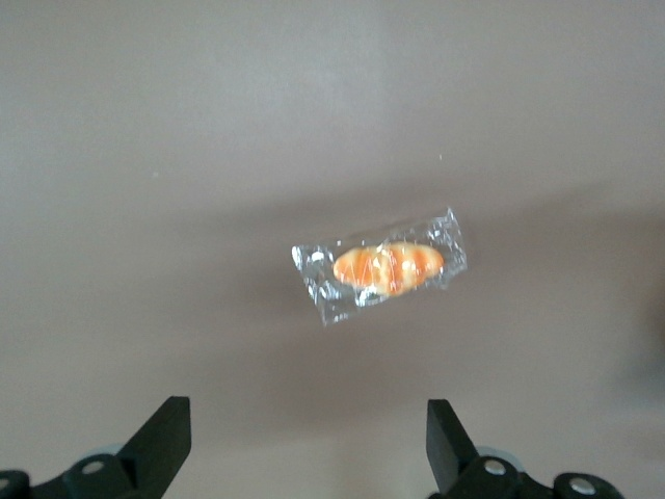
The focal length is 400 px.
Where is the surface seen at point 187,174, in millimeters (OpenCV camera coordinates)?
(-175, -96, 475)

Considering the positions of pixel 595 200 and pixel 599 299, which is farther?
pixel 599 299

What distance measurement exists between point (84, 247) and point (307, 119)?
0.317 m

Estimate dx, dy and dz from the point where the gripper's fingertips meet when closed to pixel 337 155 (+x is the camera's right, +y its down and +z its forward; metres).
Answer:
(0.014, -0.170, 0.313)

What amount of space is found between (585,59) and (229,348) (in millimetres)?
561

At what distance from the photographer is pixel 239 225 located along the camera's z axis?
1.631ft

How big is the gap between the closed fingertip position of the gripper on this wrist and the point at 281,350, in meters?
0.402

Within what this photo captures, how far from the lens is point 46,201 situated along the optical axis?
0.478 meters

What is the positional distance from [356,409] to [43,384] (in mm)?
439

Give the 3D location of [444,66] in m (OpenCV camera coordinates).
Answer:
(0.122, -0.213, 0.452)

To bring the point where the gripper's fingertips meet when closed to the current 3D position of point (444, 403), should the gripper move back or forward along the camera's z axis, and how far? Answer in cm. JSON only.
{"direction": "back", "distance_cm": 1.8}

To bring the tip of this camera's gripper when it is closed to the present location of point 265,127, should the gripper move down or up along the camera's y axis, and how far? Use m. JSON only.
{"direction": "up", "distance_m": 0.199}

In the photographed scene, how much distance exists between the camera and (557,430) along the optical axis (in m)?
0.612

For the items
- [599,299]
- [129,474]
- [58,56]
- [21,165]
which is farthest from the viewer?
[599,299]

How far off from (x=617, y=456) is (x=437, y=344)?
36.7cm

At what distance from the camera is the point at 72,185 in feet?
1.554

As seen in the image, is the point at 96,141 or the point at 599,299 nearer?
the point at 96,141

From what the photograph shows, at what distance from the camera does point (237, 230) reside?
0.499 meters

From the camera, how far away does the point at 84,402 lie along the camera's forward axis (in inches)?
22.25

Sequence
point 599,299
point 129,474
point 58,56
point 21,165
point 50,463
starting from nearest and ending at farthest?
point 129,474, point 58,56, point 21,165, point 599,299, point 50,463

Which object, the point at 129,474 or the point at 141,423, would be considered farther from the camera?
the point at 141,423

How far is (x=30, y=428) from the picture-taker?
22.60 inches

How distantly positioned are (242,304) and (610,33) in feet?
1.758

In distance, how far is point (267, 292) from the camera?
526mm

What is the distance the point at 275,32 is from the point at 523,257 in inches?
15.93

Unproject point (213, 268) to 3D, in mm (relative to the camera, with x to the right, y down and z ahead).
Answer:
(-155, 17, 513)

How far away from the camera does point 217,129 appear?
1.515 feet
